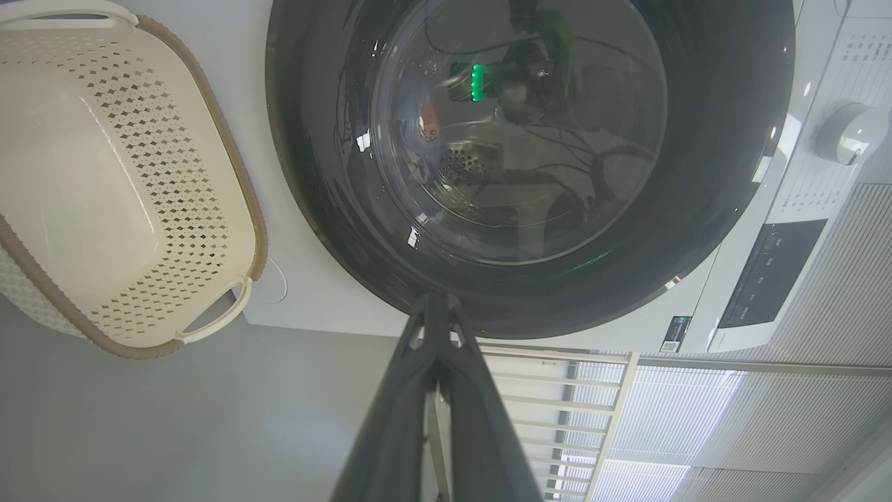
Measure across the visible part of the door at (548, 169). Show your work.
Physical size: about 45.7 cm
Edges: (281, 169), (755, 169)
Size in pixels = 755 - 281 = 474 px
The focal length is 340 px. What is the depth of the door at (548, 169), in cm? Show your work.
Depth = focal length * physical size / size in pixels = 340 * 45.7 / 474 = 32.8 cm
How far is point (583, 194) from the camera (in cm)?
36.7
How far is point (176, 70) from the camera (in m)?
0.34
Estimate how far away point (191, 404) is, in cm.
48.3
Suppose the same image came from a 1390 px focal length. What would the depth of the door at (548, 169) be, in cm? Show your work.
Depth = focal length * physical size / size in pixels = 1390 * 45.7 / 474 = 134.0 cm
